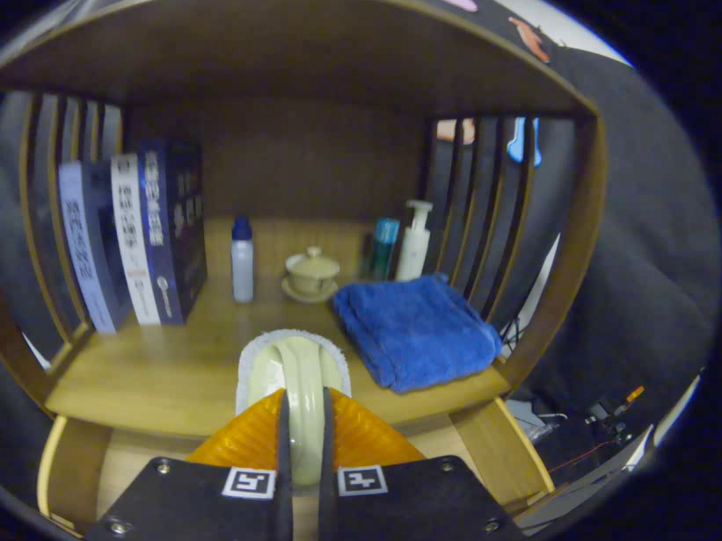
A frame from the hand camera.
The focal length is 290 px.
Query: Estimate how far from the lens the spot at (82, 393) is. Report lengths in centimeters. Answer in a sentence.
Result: The spot at (82, 393) appears at a camera distance of 15.7 centimetres.
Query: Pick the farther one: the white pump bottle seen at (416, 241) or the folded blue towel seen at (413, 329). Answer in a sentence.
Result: Comparing the white pump bottle seen at (416, 241) with the folded blue towel seen at (413, 329), the object at greater depth is the white pump bottle.
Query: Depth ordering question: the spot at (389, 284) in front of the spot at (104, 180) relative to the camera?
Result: No
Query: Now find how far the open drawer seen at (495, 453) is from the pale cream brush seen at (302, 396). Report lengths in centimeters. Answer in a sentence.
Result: As the crow flies, the pale cream brush seen at (302, 396) to the open drawer seen at (495, 453) is 32.0 centimetres.
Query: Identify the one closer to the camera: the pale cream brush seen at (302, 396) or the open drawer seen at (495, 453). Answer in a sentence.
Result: Weighing the pale cream brush seen at (302, 396) against the open drawer seen at (495, 453) for camera distance, the nearer is the pale cream brush.
